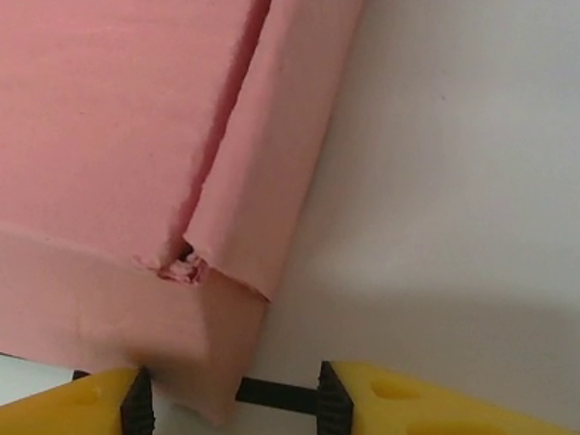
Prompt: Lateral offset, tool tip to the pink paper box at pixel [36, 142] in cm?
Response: 2.8 cm to the left

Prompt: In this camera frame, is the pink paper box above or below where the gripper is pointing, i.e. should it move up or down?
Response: Up

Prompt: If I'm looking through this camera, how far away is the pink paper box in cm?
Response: Around 8.0 cm

